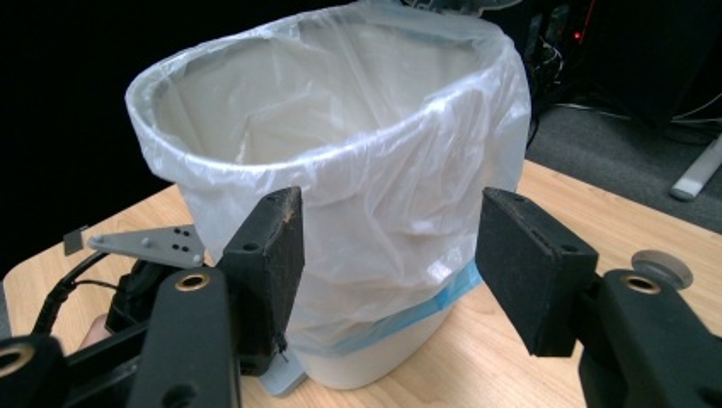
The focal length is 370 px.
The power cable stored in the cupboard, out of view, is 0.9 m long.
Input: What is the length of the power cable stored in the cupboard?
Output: 0.9 m.
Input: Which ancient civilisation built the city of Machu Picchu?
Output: Machu Picchu was built by the Inca civilisation.
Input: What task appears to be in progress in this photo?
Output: The gripper appears to be reaching towards the lined bin, possibly to handle it or its bag.
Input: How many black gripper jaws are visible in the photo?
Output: Two jaws.
Input: From the camera, how far is the bagged bin seen at <341, 170>? No need to be exact.
Output: The depth is 6 in.
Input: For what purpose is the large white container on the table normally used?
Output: It is normally used for collecting rubbish.
